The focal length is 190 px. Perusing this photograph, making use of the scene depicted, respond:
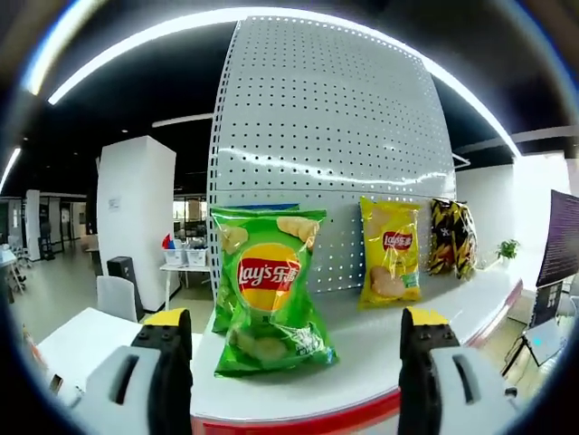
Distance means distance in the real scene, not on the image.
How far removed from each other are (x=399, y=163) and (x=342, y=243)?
25.1cm

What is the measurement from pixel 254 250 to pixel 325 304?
21.5 centimetres

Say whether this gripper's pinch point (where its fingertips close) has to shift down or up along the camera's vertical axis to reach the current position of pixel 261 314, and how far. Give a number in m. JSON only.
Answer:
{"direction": "down", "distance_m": 0.024}

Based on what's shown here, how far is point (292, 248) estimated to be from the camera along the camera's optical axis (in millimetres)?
181

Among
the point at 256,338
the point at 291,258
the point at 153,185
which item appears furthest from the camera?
the point at 153,185

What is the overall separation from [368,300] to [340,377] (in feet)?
0.563

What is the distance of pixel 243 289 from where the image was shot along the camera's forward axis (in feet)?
0.494

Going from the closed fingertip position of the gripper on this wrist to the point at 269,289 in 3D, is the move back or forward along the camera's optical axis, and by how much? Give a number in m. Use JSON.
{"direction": "forward", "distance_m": 0.025}

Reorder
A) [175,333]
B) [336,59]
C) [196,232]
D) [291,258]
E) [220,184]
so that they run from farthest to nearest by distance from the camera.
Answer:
1. [196,232]
2. [336,59]
3. [220,184]
4. [291,258]
5. [175,333]

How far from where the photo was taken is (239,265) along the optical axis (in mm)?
165

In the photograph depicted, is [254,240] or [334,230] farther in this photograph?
[334,230]

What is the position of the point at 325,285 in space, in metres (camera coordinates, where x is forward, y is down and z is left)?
(0.381, 0.138, -0.063)

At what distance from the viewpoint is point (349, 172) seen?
0.389m

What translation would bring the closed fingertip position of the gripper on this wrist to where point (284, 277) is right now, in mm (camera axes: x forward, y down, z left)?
(35, -1, 7)

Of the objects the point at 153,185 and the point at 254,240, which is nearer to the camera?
the point at 254,240

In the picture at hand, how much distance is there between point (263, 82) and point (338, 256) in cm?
42.1

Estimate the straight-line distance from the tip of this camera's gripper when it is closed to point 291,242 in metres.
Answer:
0.068

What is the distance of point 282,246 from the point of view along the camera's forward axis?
0.178 meters

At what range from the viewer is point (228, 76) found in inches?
13.03

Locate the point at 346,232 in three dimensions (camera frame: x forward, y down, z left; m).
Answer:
(0.386, 0.026, -0.105)

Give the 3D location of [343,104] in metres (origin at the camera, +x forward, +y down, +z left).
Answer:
(0.381, -0.271, -0.113)

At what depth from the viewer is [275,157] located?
1.183 ft

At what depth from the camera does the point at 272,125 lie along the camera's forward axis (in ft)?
1.169

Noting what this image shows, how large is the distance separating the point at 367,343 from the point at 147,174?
295.4 centimetres

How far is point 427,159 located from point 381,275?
383 mm

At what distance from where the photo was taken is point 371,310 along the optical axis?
0.910 feet

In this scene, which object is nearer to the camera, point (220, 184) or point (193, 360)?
point (193, 360)
